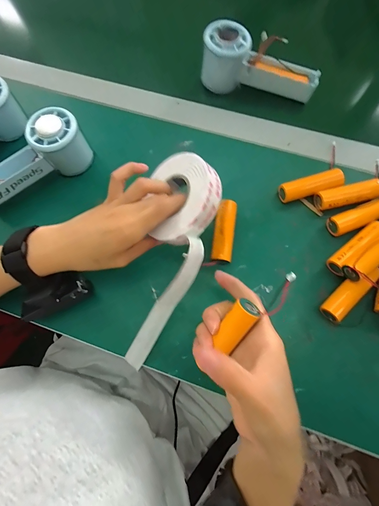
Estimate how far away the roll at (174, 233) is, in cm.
25.6
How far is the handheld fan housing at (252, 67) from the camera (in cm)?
34.4
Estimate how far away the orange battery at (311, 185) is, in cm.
31.4
